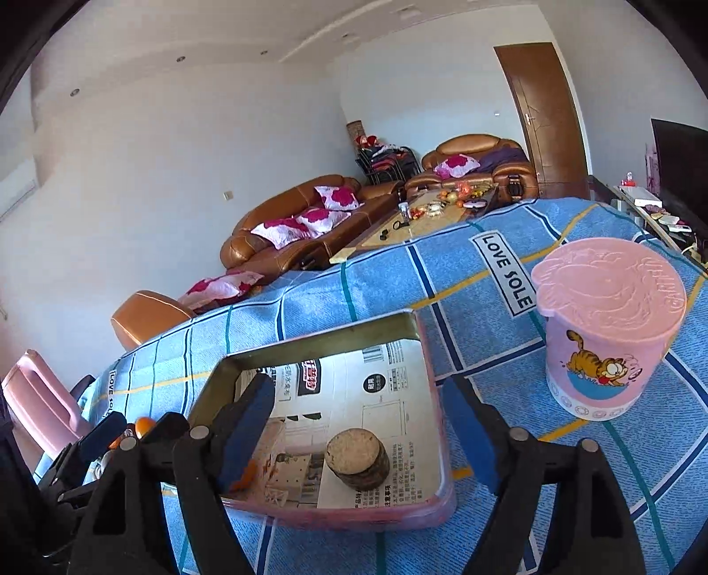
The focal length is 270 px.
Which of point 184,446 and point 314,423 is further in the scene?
point 314,423

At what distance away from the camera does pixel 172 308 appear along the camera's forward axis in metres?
1.005

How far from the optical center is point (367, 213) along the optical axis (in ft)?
8.515

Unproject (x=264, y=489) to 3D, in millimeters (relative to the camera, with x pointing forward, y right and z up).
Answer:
(162, -70, -140)

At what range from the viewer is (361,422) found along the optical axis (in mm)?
194

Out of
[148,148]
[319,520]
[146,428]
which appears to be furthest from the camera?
[148,148]

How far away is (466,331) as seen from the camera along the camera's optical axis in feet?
0.737

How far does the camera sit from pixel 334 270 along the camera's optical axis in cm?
30.7

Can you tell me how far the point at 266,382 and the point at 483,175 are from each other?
10.273 ft

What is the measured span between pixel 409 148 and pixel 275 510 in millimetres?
4370

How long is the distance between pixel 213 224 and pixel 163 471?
276.0cm

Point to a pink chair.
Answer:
(40, 403)

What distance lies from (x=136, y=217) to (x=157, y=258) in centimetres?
43.2

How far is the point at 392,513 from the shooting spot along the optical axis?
9.3cm

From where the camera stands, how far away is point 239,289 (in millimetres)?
1398

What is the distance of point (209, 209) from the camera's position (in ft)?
7.427

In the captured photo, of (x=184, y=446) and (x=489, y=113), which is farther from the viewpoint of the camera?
(x=489, y=113)

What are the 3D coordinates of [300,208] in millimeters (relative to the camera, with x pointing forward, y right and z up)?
(2716, -599, 1012)
